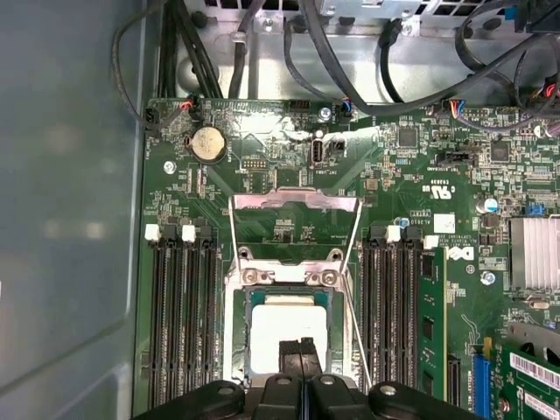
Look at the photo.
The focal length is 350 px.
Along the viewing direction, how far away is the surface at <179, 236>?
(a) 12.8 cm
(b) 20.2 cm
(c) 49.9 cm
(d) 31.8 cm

b

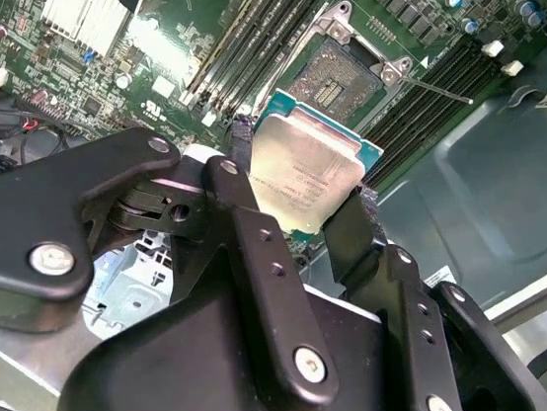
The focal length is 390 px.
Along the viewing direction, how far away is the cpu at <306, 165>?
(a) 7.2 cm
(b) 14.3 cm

b

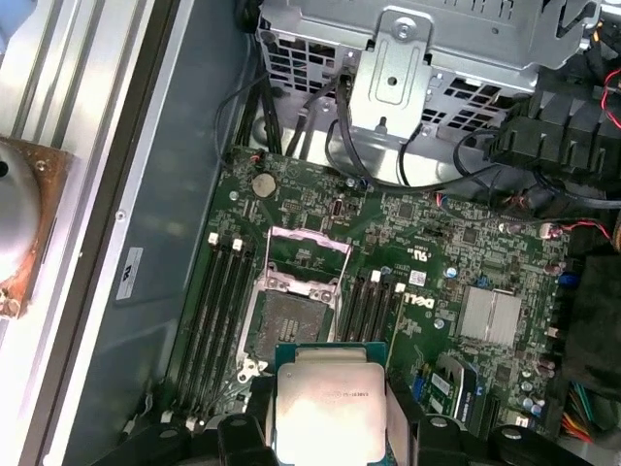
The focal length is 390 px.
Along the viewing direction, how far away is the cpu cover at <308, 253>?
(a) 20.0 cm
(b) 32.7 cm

b

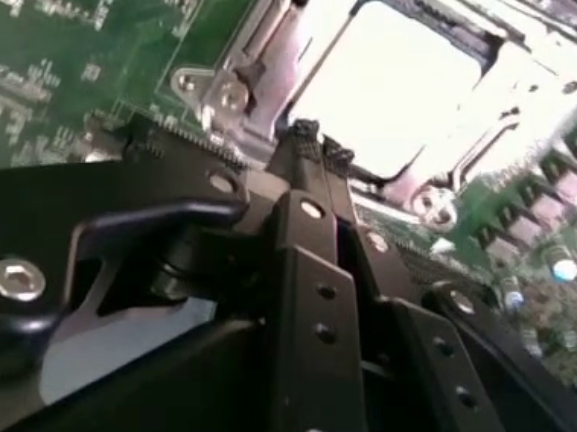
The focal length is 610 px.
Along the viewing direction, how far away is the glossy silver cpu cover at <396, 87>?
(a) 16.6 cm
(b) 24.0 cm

a

